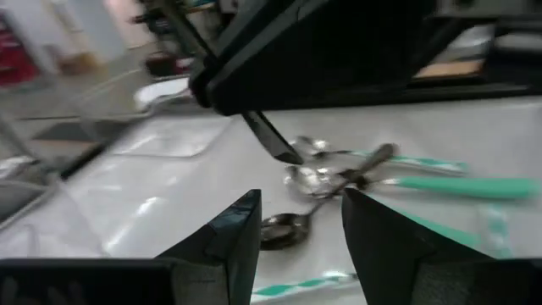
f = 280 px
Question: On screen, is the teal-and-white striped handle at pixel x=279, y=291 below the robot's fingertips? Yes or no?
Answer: yes

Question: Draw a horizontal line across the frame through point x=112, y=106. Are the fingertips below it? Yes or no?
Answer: yes

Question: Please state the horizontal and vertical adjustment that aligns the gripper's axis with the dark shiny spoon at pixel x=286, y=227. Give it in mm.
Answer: right by 2 mm, down by 93 mm

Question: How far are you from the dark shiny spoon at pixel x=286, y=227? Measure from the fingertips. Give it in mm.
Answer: 149 mm

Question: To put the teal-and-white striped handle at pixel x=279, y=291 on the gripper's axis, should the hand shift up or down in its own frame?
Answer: down

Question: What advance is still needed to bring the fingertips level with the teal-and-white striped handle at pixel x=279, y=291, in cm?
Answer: 7.0 cm

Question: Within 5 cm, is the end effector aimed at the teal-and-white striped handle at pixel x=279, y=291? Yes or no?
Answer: no

